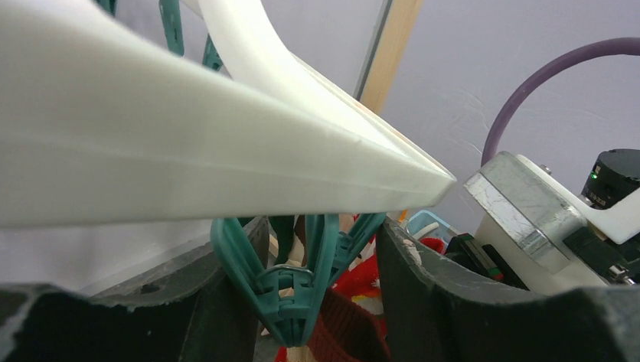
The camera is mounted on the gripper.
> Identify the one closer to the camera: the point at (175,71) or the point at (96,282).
the point at (175,71)
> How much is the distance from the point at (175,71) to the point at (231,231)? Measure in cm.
about 5.4 cm
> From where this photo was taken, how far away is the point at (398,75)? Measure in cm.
about 68.6 cm
